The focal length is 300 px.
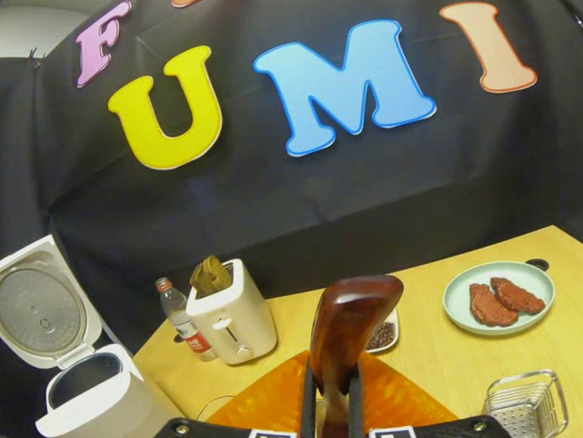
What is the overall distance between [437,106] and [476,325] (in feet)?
1.703

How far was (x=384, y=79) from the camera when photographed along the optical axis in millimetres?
564

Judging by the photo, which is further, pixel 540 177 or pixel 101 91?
pixel 101 91

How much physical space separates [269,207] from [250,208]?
48 millimetres

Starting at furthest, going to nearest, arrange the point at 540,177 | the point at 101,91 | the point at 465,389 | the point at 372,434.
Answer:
1. the point at 101,91
2. the point at 540,177
3. the point at 465,389
4. the point at 372,434

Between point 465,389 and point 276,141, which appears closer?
point 465,389

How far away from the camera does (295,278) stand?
2.440 ft

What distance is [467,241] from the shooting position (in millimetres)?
616

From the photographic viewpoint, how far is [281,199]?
69.0 cm

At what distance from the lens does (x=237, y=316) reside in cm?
49.3

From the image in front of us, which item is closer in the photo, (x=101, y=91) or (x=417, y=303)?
(x=417, y=303)

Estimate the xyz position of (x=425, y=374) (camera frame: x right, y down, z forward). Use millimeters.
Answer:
(189, 261, 340)

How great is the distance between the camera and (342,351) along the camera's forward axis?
0.097 metres

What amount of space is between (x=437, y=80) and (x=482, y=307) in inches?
21.54

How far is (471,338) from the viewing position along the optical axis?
36.6cm

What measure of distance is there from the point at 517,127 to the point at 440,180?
0.843 ft

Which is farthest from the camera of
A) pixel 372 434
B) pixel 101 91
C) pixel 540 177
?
pixel 101 91

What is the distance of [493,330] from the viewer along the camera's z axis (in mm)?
334

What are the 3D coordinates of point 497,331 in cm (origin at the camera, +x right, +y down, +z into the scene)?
(30.7, 19.5, 32.9)

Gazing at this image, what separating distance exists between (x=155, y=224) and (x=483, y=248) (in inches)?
34.11

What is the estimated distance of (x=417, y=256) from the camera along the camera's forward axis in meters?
0.659

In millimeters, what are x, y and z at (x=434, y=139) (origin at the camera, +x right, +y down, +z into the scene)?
(311, -204, 572)
